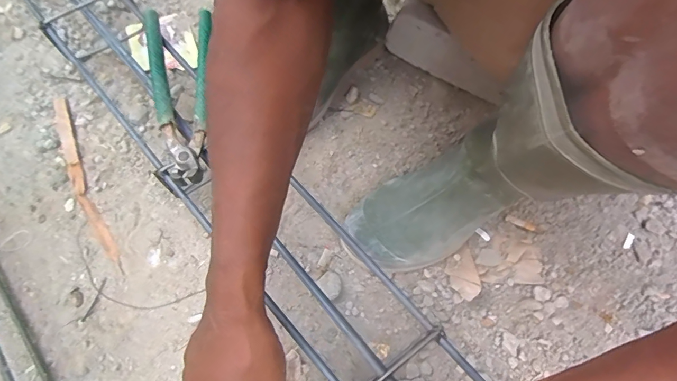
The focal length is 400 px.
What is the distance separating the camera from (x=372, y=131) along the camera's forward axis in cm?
55.6

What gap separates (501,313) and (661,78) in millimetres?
379

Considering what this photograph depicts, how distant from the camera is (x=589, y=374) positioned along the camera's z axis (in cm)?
25.3

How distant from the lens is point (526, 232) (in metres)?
0.49

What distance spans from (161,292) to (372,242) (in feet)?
0.84

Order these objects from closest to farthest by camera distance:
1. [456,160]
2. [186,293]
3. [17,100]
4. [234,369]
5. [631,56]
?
[631,56] → [234,369] → [456,160] → [186,293] → [17,100]

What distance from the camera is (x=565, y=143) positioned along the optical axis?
0.21 meters

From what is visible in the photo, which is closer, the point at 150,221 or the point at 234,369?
the point at 234,369

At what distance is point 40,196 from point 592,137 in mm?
596

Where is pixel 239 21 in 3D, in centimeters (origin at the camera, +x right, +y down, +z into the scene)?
(-6.6, -11.3, 26.7)

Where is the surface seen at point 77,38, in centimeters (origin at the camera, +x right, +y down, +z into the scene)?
(-40.0, -23.3, 61.1)

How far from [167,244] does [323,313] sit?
0.684ft

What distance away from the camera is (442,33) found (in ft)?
1.68

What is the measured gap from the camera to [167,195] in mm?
515

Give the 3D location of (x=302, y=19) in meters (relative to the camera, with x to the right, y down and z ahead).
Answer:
(-0.025, -0.120, 0.279)

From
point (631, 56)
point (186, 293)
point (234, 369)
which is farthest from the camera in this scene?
point (186, 293)

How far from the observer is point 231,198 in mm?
276

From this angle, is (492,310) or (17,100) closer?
(492,310)

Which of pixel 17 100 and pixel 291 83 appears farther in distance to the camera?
pixel 17 100

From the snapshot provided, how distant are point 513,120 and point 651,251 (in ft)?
1.18

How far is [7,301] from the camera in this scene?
45.3cm

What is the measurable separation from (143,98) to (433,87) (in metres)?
0.42

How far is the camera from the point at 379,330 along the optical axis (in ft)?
1.49
